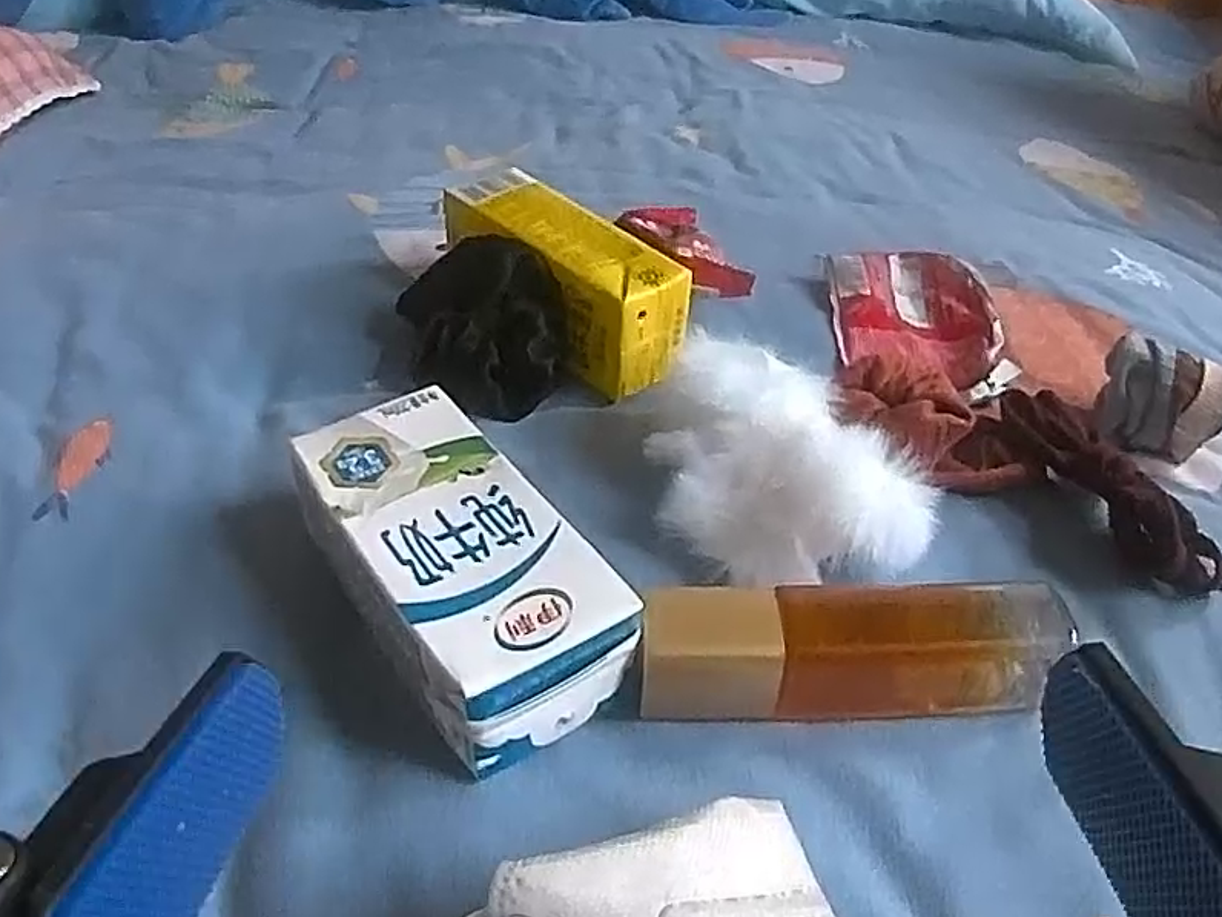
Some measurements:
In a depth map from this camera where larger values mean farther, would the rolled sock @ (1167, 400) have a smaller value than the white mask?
No.

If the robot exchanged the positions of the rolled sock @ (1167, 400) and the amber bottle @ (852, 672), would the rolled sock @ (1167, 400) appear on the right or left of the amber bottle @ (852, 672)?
Left.

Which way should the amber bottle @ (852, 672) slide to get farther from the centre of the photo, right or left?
Right.

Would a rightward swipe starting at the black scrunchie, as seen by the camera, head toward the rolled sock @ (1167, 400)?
Yes.

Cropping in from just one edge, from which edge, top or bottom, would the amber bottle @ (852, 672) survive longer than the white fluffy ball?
Top.

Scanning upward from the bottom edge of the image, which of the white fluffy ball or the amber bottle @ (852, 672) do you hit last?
The white fluffy ball.

